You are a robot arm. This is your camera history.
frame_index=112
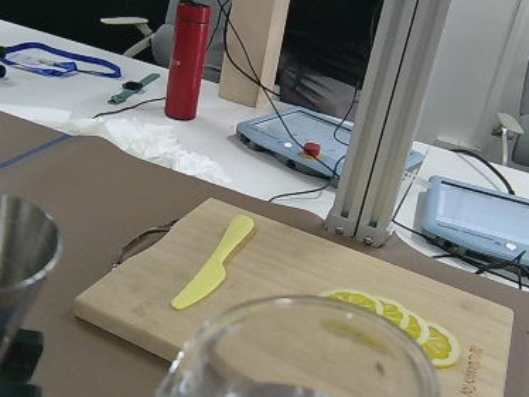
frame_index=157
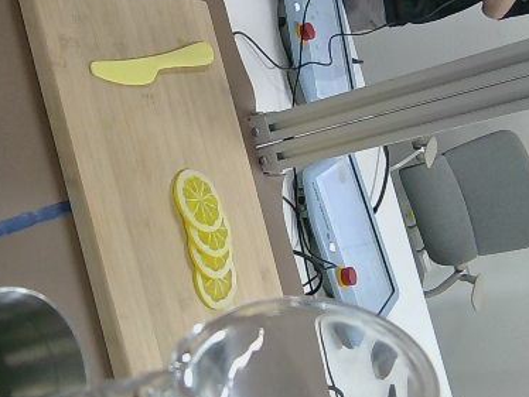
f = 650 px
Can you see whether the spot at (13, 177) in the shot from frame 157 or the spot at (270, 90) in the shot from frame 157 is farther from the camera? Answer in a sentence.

The spot at (270, 90) in the shot from frame 157, it's more distant.

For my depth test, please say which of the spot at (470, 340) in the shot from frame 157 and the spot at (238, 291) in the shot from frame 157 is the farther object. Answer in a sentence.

I think the spot at (470, 340) in the shot from frame 157.

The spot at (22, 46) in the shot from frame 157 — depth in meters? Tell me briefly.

About 0.463 meters from the camera.

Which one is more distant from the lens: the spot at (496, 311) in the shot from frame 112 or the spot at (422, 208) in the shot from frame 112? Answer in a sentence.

The spot at (422, 208) in the shot from frame 112, it's more distant.

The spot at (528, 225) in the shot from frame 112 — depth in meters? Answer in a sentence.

I'd say 1.035 meters.

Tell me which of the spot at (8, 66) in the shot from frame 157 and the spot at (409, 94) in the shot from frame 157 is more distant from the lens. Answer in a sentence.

It's the spot at (409, 94) in the shot from frame 157.

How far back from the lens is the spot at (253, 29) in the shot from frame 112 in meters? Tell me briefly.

Depth: 1.342 meters.

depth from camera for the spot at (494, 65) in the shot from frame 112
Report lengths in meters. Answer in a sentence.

I'd estimate 2.417 meters.

